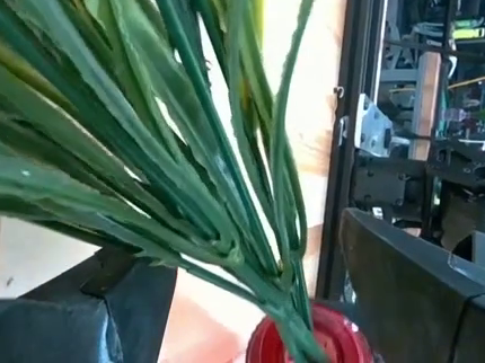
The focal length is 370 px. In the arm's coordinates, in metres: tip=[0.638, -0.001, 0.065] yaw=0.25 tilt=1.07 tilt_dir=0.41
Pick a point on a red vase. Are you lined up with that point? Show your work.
Red vase: at (342, 341)
Where the gripper would land if lowered straight down: (127, 201)
Offset right in the image ≈ 0.034 m
Offset up in the image ≈ -0.055 m
Image right, in the arm's axes = (cos(yaw), sin(yaw)) = (cos(0.25), sin(0.25)) = (0.969, 0.247)
Image up, in the arm's axes = (-sin(yaw), cos(yaw)) = (-0.247, 0.969)
Move = offset right × image right + offset up × image up = 0.034 × (0.969, 0.247) + (-0.055) × (-0.247, 0.969) = (0.047, -0.045) m
Target = tip + move = (0.638, -0.001) + (0.047, -0.045) = (0.685, -0.046) m
Length of the move = √(0.047² + (-0.045)²) = 0.065 m
Lined up (within 0.02 m)? 0.065 ≥ 0.02, so no
